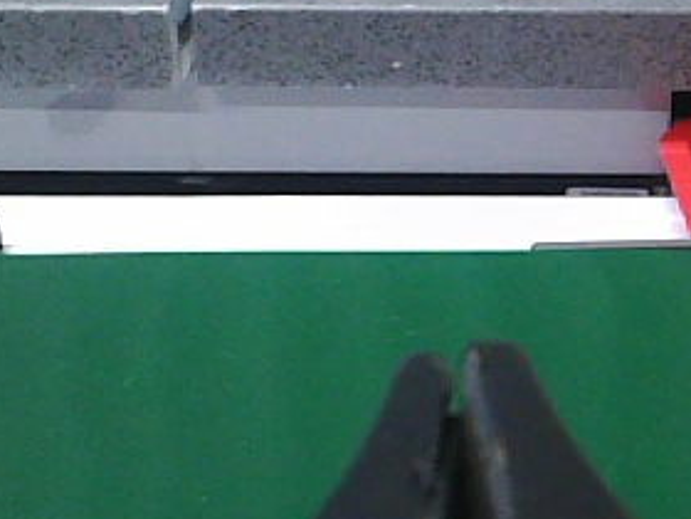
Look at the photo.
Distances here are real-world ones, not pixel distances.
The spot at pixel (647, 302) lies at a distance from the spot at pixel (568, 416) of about 5.9 cm.
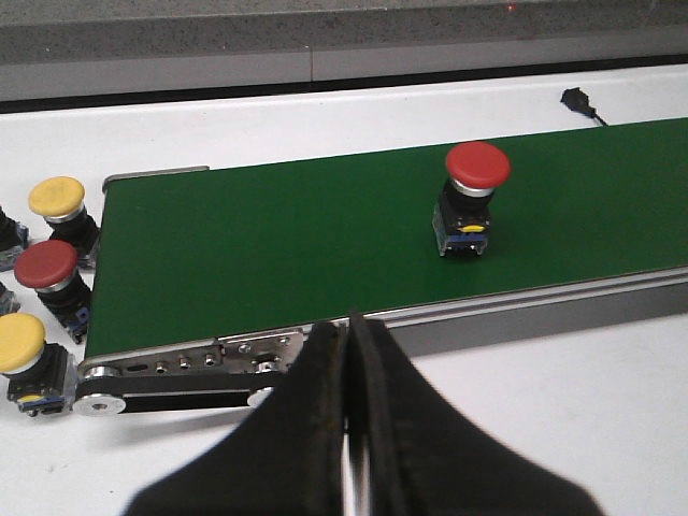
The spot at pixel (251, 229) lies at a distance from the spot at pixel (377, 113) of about 25.9 cm.
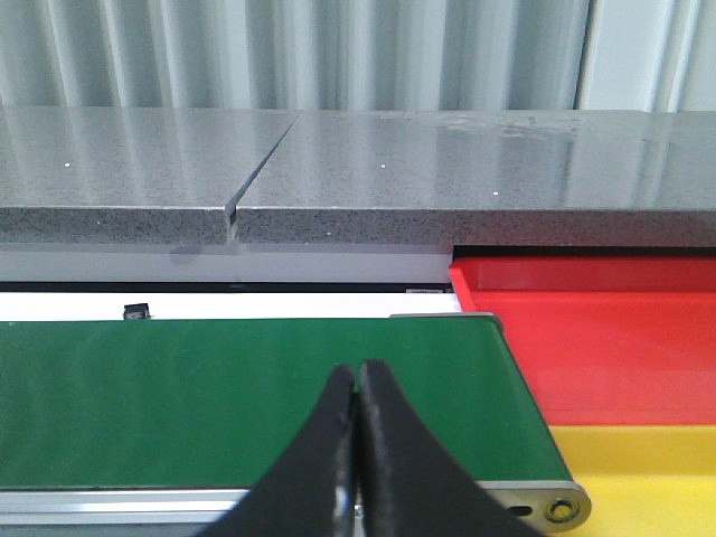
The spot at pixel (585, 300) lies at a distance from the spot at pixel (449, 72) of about 64.5 cm.
